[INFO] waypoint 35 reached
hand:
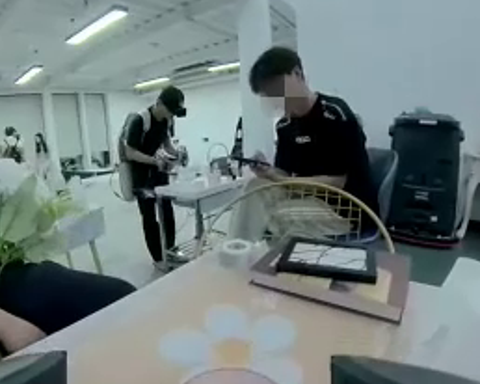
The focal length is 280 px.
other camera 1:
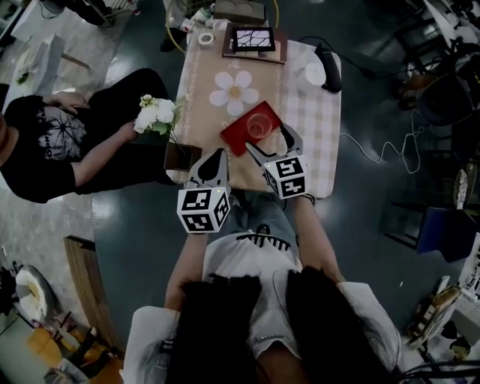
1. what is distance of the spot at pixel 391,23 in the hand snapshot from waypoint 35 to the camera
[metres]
2.50 m.
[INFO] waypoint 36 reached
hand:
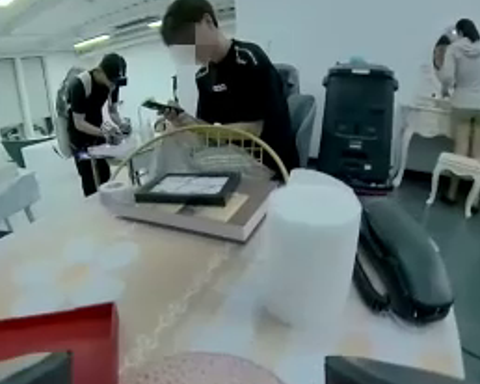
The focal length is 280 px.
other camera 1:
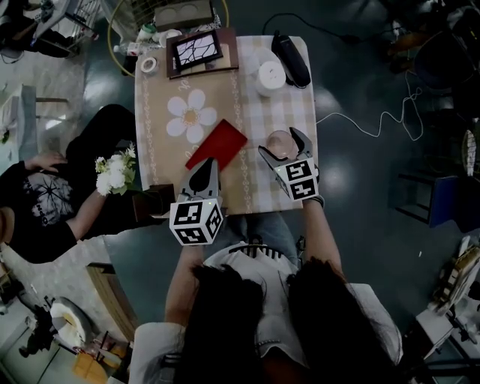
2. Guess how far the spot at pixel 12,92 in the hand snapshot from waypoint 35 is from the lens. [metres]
3.78 m.
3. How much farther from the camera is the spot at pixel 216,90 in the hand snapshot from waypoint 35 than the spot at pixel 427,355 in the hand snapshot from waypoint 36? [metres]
4.96 m.
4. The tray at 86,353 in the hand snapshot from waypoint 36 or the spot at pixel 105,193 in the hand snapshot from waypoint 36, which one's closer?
The tray at 86,353 in the hand snapshot from waypoint 36.
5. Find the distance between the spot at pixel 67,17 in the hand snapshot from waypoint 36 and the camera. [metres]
3.52 m.
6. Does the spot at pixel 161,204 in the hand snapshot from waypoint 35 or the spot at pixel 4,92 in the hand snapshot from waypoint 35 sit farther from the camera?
The spot at pixel 4,92 in the hand snapshot from waypoint 35.
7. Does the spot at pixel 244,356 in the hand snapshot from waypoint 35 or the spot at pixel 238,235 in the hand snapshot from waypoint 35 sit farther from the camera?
The spot at pixel 238,235 in the hand snapshot from waypoint 35.
